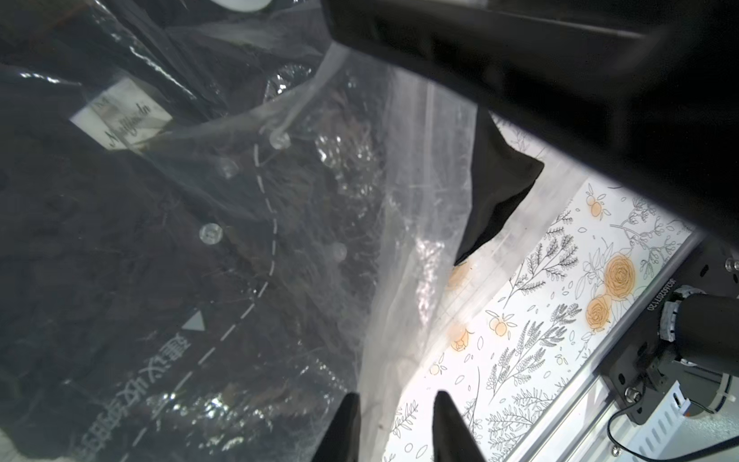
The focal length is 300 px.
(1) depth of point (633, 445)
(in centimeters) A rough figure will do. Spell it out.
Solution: Twenty-six centimetres.
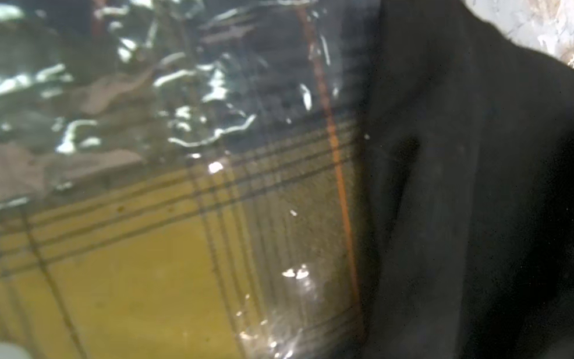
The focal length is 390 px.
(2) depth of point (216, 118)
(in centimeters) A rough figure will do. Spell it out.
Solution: Nine centimetres.
